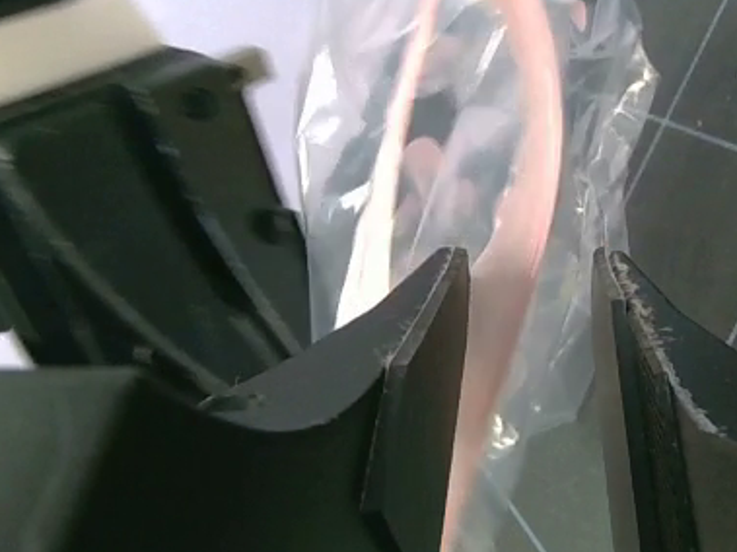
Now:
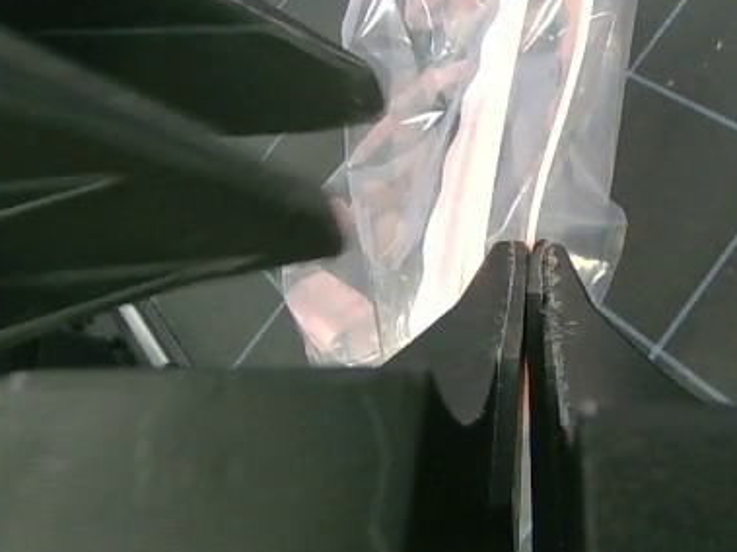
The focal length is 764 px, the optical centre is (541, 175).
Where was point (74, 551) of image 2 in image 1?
out of view
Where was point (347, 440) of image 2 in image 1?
on the gripper
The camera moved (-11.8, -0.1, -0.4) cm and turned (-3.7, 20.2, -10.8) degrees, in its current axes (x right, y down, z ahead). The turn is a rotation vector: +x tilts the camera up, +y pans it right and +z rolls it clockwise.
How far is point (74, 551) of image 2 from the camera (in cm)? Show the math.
Same point in image 1: out of view, so can't triangulate
Depth by eye ≈ 3.5 cm
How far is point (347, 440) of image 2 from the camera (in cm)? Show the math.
Same point in image 1: it moves with the camera, so can't triangulate
Depth by eye ≈ 3.8 cm
